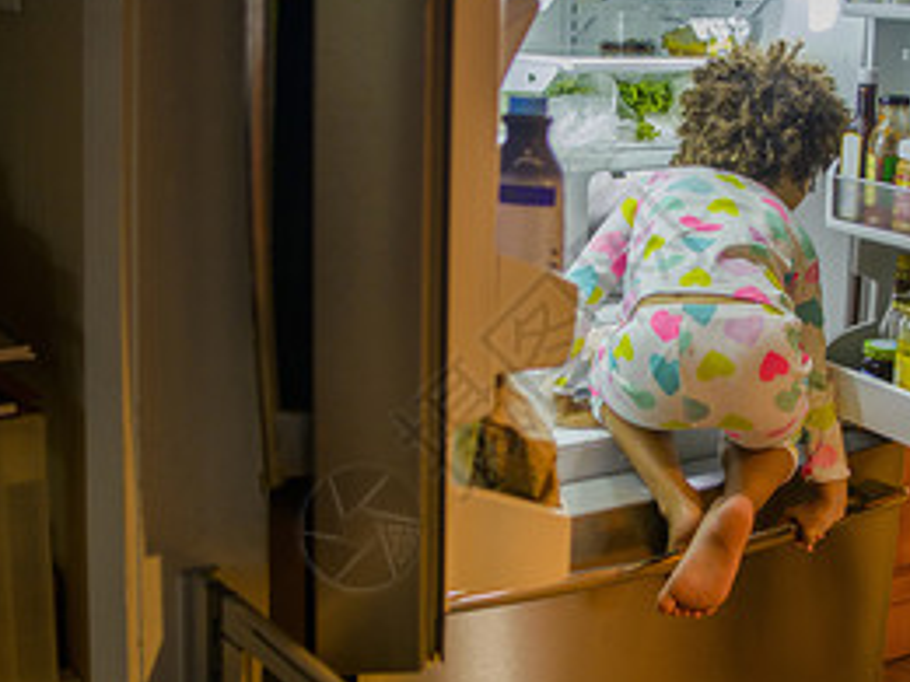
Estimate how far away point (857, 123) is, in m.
2.852
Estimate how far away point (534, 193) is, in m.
1.999
